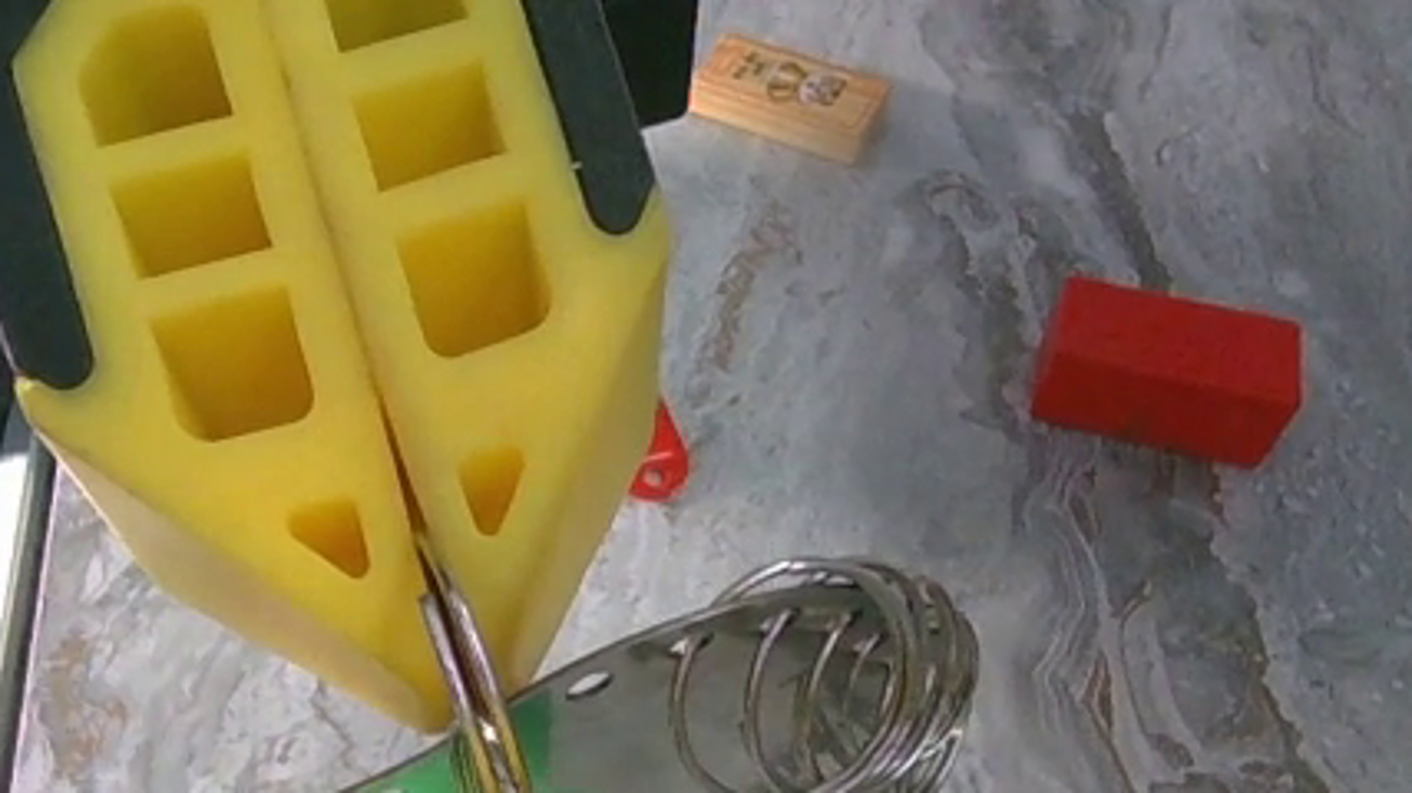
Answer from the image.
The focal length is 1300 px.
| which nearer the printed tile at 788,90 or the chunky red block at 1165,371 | chunky red block |
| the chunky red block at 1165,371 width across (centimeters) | 4.0 |
